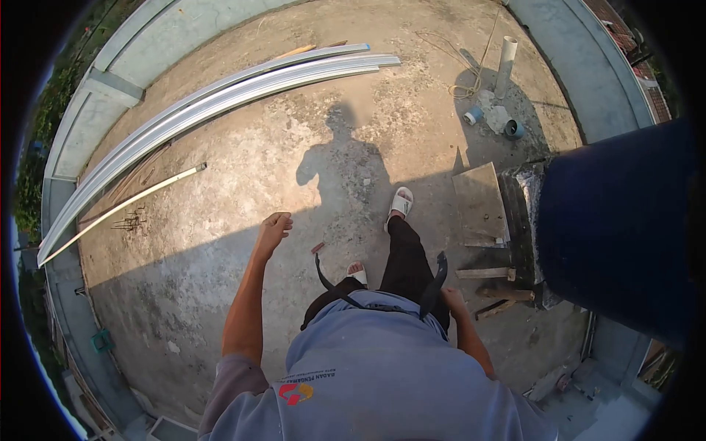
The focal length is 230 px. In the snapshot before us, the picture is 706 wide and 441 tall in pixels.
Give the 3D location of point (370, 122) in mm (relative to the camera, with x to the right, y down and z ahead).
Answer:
(68, -664, 1289)

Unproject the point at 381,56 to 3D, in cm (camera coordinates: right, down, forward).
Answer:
(15.7, -120.6, 122.6)

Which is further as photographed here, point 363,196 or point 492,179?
point 363,196

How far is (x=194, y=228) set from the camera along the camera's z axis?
4.309ft

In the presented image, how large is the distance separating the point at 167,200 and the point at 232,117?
0.863m

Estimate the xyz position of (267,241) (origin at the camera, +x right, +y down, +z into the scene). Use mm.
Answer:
(-214, 28, 501)

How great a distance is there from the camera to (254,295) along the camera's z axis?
430mm

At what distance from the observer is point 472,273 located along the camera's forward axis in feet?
3.861

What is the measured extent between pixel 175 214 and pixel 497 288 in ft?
7.683

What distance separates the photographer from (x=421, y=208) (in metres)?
1.300

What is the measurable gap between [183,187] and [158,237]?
51.3 cm

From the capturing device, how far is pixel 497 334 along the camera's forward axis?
50.36 inches

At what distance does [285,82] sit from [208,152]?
2.460 feet

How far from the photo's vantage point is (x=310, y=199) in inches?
51.20

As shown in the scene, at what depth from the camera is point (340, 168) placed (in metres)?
1.297

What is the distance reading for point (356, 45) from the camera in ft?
4.222

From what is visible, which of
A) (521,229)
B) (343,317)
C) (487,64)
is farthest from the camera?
(487,64)

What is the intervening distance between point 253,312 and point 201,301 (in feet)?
4.589

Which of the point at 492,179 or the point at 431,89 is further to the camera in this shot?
the point at 431,89

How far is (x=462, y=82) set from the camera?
1.248 metres

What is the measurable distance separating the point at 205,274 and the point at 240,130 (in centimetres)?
105.1

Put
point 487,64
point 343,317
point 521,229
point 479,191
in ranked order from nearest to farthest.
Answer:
point 343,317 < point 521,229 < point 479,191 < point 487,64

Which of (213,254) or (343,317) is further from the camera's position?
(213,254)
